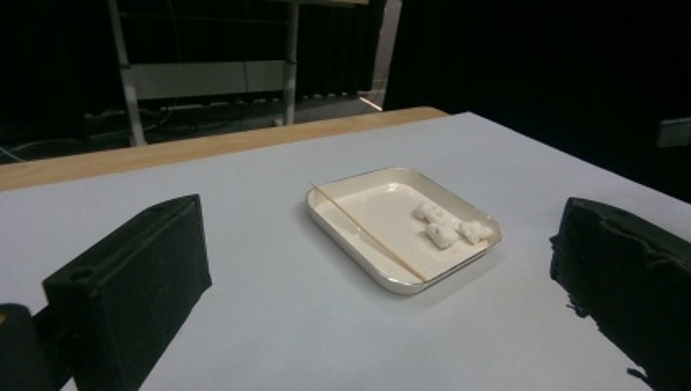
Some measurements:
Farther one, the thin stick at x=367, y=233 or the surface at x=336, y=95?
I think the surface at x=336, y=95.
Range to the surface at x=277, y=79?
185.7 cm or so.
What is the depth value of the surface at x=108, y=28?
141.5 cm.
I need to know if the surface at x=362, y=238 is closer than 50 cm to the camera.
yes
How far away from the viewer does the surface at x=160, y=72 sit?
154.9 cm, roughly.
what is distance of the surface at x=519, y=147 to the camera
Depth: 57.6 cm.
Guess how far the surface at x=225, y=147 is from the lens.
I'd estimate 48.2 cm.
